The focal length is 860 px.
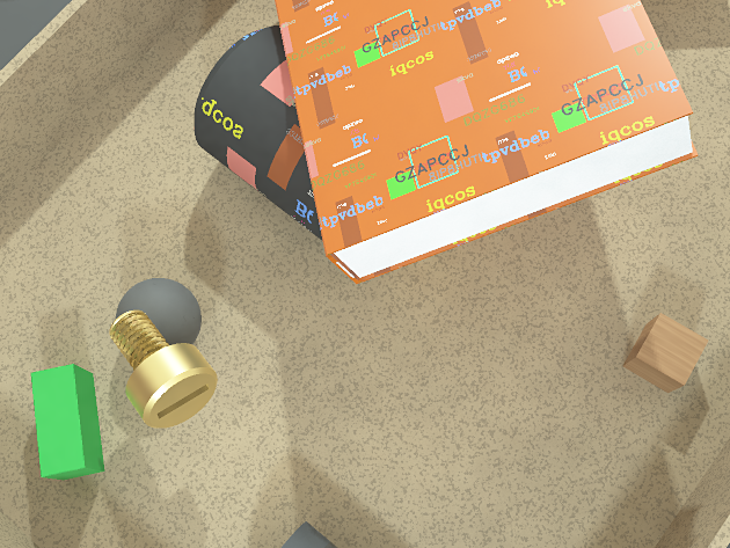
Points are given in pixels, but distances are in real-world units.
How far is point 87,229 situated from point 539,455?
0.898 ft

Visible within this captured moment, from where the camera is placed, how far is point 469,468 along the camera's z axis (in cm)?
44.1

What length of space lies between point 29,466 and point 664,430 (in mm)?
327

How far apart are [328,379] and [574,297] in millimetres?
139

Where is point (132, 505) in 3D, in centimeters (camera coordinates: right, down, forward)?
(-11.8, 11.8, 44.1)

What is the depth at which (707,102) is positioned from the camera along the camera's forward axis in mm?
492

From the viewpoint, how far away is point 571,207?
47.8 centimetres

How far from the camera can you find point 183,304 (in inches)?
17.07

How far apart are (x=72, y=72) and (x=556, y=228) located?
27.6 cm

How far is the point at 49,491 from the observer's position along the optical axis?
0.445 m

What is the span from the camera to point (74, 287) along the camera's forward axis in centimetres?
47.4

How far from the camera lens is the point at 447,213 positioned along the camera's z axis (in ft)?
1.148

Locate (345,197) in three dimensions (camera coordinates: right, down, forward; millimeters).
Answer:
(-8, -32, 363)

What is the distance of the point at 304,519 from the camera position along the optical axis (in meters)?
0.437

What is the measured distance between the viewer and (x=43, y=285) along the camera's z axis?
0.475 metres

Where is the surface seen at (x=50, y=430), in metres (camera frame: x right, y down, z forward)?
(-0.153, 0.076, 0.423)
